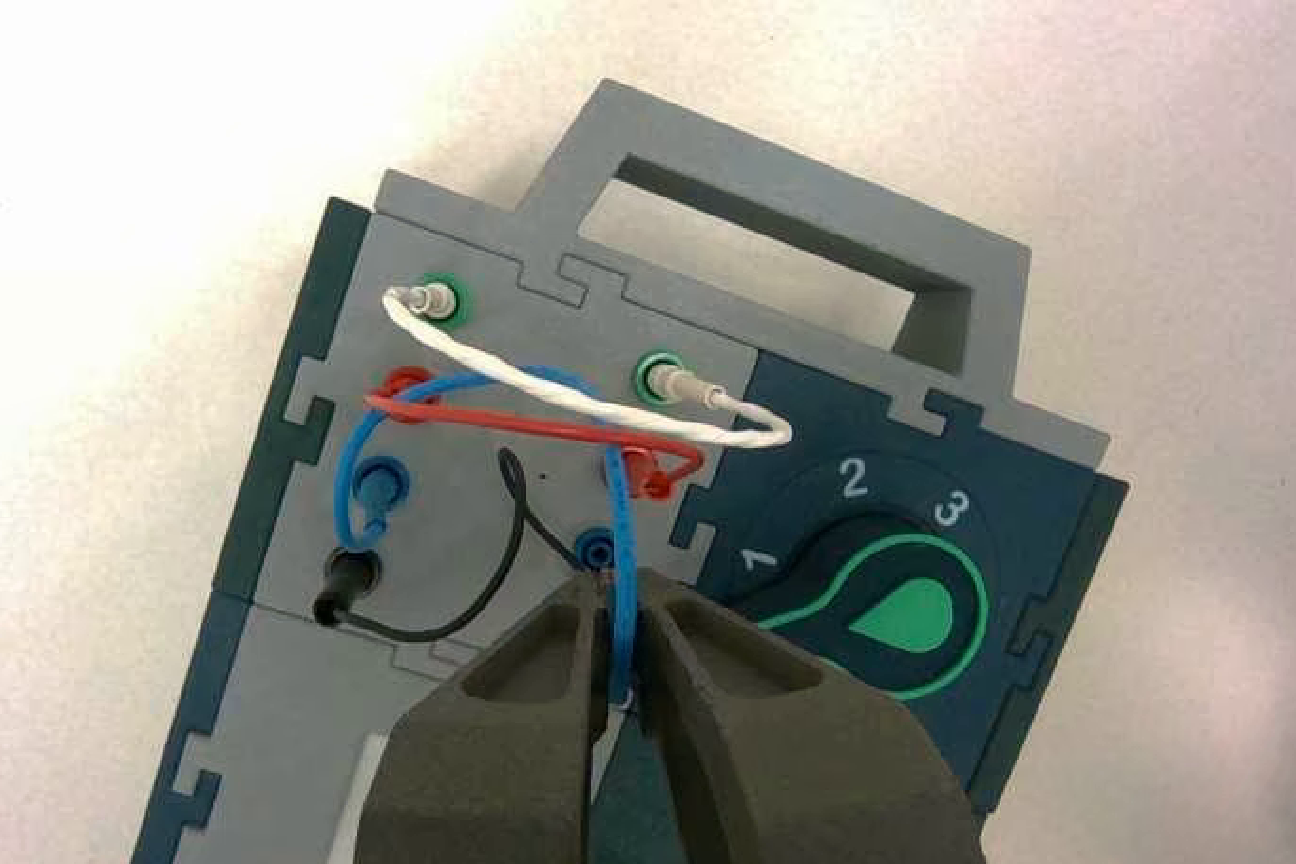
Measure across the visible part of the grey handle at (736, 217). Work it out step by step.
Real size ≈ 12.5 cm
Edges: (556, 151), (1019, 322)
Apparent size = sqrt((1019 - 556)^2 + (322 - 151)^2) = 494 px
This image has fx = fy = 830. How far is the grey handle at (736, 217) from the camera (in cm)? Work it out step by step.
Distance from the camera = focal length * real size / apparent size = 830 * 12.5 / 494 = 21.0 cm
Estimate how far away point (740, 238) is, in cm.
28.8
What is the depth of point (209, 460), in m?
0.282
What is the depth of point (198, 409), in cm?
27.9
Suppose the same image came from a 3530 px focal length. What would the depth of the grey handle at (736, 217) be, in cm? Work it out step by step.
Distance from the camera = focal length * real size / apparent size = 3530 * 12.5 / 494 = 89.3 cm
